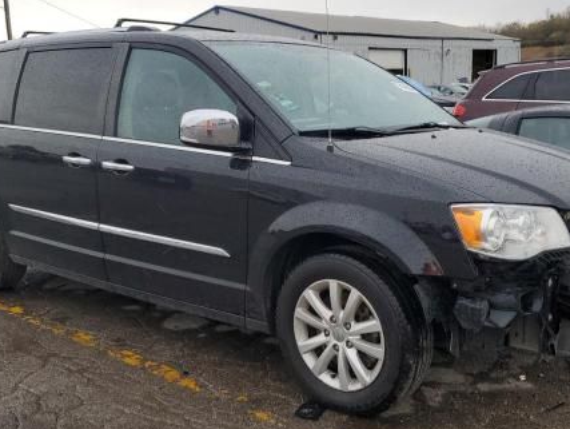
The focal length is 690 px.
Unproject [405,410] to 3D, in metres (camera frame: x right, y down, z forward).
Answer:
(0.56, 0.92, 3.23)

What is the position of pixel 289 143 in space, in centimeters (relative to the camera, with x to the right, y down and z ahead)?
(2, -34, 330)

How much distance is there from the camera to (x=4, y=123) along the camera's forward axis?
15.7 feet

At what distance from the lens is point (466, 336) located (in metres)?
2.91

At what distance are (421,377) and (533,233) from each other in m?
0.79

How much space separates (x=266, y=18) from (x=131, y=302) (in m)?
33.2

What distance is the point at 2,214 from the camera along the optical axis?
4862 millimetres

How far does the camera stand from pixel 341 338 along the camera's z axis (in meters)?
3.15

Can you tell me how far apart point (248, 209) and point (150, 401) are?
41.5 inches

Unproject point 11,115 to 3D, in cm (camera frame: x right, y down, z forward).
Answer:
(-186, -67, 475)

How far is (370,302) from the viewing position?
3.00 meters

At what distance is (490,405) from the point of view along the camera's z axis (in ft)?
10.7

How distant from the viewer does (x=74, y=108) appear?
4.29m

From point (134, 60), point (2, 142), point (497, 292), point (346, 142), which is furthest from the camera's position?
point (2, 142)

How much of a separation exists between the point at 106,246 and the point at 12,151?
3.58 ft

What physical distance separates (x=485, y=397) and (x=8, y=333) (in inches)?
115

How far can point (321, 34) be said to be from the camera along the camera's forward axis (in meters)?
31.8

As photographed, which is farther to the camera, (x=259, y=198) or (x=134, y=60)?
(x=134, y=60)

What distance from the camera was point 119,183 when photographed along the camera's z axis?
393 cm

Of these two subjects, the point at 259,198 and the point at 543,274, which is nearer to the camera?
the point at 543,274

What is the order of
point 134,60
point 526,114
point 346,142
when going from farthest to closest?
point 526,114, point 134,60, point 346,142

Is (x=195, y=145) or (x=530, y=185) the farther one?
(x=195, y=145)

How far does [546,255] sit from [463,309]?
1.37ft
